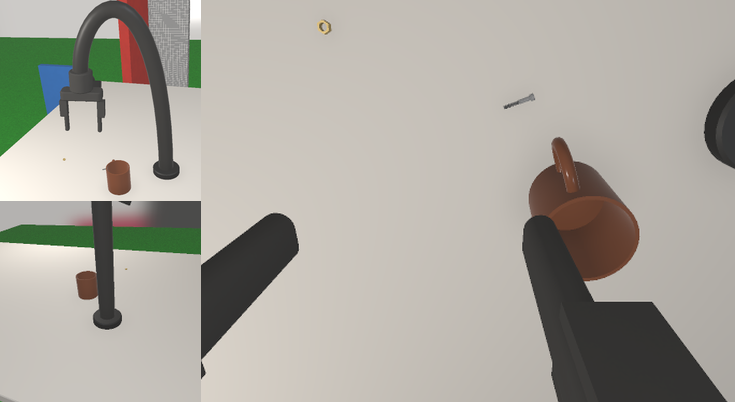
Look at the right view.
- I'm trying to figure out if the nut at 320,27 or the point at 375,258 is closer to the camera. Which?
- The nearer one is the nut at 320,27.
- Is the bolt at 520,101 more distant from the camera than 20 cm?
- yep
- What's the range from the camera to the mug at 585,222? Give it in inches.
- Close to 13.0 in.
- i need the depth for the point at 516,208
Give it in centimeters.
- The point at 516,208 sits about 33.4 cm away.
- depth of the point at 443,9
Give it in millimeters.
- Maybe 262 mm.
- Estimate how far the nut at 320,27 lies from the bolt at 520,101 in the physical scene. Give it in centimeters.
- I'd say 18.3 cm.
